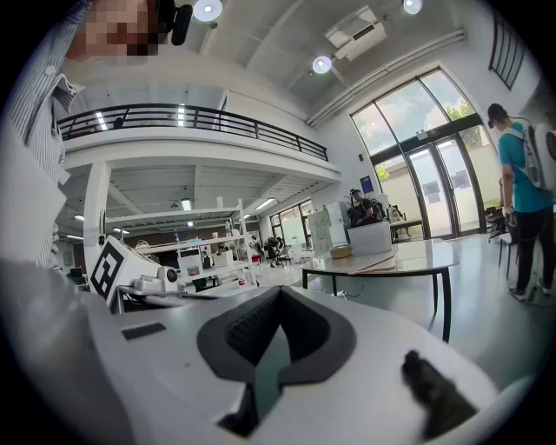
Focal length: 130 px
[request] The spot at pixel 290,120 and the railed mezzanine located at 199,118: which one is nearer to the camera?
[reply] railed mezzanine located at 199,118
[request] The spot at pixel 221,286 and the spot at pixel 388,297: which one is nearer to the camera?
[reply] spot at pixel 388,297
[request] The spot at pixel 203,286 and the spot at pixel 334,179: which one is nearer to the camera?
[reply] spot at pixel 203,286
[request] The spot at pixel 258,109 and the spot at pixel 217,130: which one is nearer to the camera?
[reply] spot at pixel 217,130
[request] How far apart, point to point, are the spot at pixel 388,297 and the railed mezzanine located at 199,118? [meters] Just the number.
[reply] 4.42
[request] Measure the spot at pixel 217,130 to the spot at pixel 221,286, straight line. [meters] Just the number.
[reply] 3.00
